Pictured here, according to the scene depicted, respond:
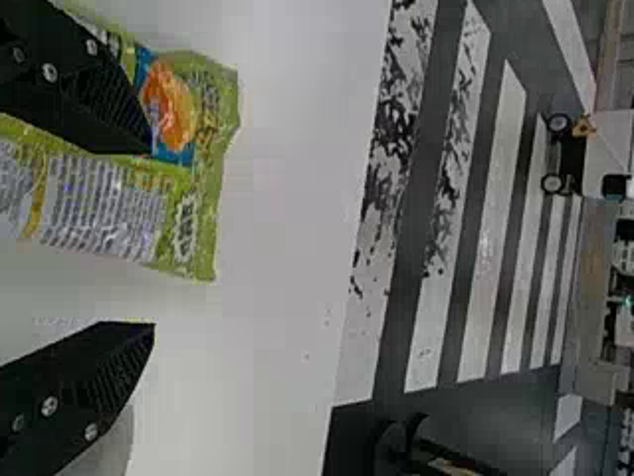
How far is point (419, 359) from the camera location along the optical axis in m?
2.39

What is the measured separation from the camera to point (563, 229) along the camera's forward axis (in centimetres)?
486.9

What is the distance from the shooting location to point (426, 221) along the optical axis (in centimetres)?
231.9

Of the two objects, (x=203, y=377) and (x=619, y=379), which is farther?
(x=619, y=379)

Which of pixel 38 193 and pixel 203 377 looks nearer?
pixel 38 193

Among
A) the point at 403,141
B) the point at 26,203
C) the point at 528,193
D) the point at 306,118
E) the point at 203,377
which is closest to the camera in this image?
the point at 26,203

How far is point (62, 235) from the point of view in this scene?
8.91 inches

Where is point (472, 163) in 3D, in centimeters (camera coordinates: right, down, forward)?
(97.6, -46.9, 274.3)

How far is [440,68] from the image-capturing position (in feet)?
7.54

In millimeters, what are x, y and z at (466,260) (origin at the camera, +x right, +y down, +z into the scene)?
(959, 146, 2806)

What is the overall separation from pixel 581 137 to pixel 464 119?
6.488ft

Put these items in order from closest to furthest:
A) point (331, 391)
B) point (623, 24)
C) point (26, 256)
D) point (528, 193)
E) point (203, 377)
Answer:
point (26, 256)
point (203, 377)
point (331, 391)
point (528, 193)
point (623, 24)

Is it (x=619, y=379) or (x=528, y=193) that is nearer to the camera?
(x=528, y=193)

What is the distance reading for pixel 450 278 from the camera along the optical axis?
2.63 metres

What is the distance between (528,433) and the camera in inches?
176.65

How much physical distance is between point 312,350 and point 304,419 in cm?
7.7

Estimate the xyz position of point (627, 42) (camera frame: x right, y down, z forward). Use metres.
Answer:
(4.192, -2.647, 5.939)

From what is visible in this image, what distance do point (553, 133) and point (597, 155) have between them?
445 mm

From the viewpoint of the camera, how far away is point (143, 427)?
1.065 feet

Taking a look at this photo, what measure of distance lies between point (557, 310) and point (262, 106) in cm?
545.9

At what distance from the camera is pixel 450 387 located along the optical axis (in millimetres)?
2775

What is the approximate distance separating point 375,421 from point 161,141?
209.3 centimetres

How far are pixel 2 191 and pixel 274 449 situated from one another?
1.166 ft
